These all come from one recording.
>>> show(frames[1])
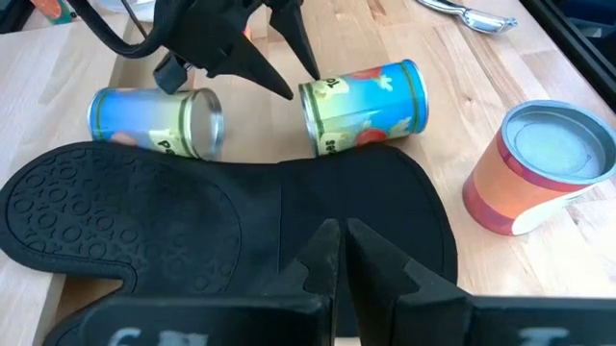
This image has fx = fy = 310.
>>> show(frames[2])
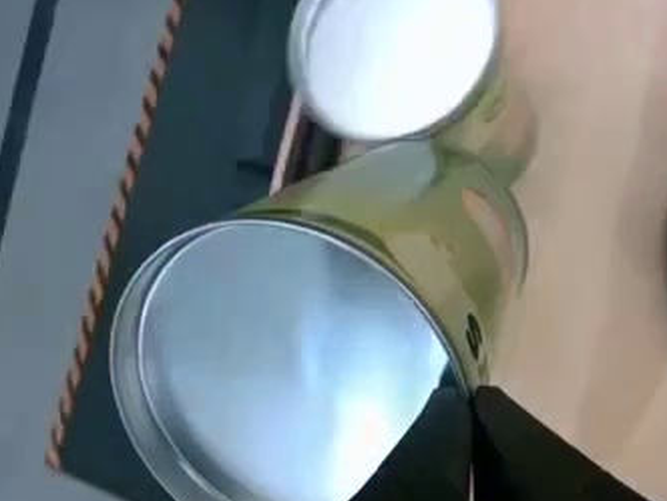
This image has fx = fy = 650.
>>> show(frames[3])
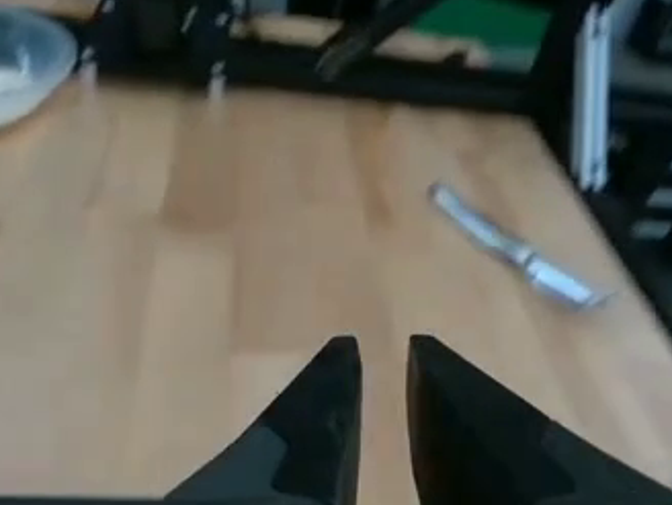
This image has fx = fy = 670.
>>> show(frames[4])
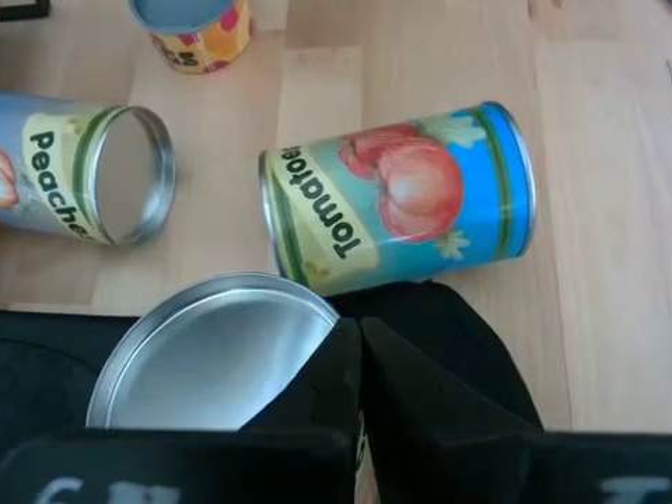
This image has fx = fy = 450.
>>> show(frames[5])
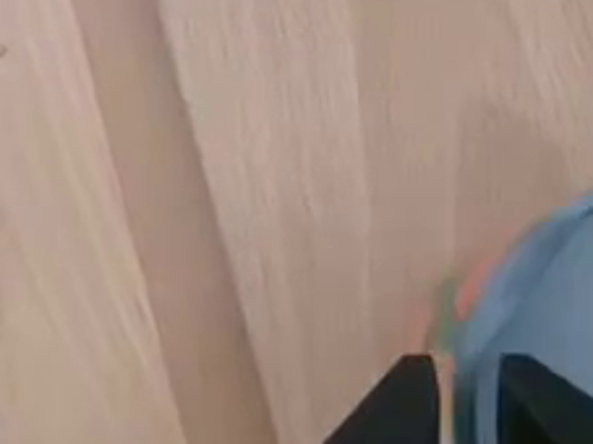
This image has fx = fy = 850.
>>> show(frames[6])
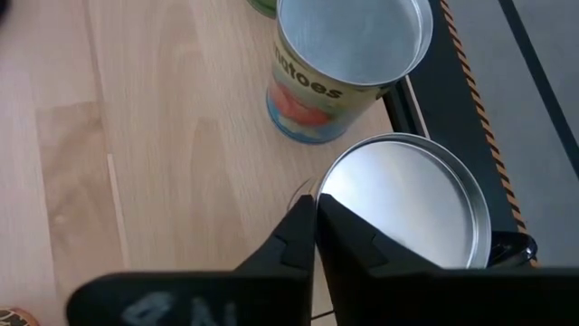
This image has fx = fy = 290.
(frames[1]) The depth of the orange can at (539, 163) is 0.191 meters.
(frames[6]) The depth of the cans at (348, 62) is 0.122 meters.
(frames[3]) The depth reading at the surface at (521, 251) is 0.459 meters.
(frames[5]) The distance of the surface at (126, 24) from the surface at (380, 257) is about 0.097 meters.
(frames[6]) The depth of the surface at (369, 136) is 0.207 meters.
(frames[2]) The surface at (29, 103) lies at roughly 1.500 meters from the camera.
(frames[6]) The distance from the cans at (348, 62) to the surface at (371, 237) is 0.077 meters.
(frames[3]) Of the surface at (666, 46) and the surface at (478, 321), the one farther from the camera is the surface at (666, 46).
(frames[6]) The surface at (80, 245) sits 0.217 meters from the camera.
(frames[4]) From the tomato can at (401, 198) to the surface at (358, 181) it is 0.017 meters.
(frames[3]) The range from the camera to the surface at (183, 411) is 0.323 meters.
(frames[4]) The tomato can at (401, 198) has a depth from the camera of 0.165 meters.
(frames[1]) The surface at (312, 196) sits 0.266 meters from the camera.
